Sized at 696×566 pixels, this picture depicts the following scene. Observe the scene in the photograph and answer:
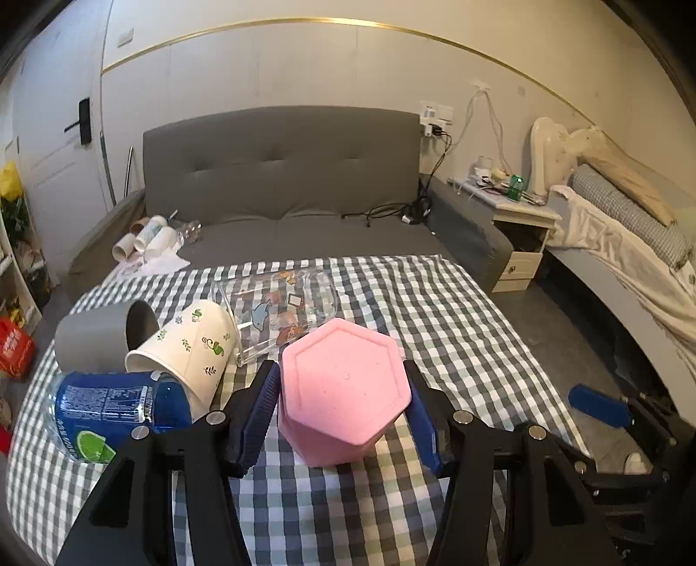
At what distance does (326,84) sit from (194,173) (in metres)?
0.65

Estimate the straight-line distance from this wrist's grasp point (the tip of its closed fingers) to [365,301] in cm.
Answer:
16.1

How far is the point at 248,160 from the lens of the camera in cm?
89.3

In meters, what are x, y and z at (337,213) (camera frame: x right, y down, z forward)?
(-0.003, -0.339, 1.037)

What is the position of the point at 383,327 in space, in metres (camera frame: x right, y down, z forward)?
(0.043, 0.028, 0.254)

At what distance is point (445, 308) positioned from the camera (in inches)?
11.52

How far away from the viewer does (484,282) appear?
731 mm

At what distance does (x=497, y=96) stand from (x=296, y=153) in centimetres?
106.8

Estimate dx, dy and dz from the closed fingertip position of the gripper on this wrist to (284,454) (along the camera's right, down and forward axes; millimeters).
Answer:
(-37, 73, 29)

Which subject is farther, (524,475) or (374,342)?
(374,342)

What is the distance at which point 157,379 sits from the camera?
0.13 m

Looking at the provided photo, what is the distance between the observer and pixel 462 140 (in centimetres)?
103.8

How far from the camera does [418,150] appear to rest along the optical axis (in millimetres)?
963

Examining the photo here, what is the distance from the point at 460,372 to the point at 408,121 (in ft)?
3.48

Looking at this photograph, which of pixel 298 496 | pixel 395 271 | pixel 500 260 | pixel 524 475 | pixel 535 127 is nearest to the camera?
pixel 524 475

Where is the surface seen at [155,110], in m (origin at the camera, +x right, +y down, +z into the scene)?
(-0.796, -0.820, 0.744)

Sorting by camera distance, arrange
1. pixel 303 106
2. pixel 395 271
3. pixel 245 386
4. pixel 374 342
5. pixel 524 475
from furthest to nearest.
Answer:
pixel 303 106
pixel 395 271
pixel 245 386
pixel 374 342
pixel 524 475

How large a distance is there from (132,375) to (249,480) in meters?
0.10

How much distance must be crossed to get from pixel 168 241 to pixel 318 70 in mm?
890

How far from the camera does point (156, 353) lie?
13.8cm

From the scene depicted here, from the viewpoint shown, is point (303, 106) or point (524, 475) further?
point (303, 106)

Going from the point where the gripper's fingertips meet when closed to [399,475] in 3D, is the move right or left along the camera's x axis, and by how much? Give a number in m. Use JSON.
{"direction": "right", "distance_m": 0.042}

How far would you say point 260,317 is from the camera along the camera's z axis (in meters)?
0.20

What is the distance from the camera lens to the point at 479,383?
20.9 centimetres

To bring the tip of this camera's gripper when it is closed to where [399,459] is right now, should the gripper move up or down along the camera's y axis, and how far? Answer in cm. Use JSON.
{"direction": "down", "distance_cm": 7.8}

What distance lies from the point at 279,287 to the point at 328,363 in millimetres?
124

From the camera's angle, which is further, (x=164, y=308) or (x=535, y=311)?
(x=535, y=311)
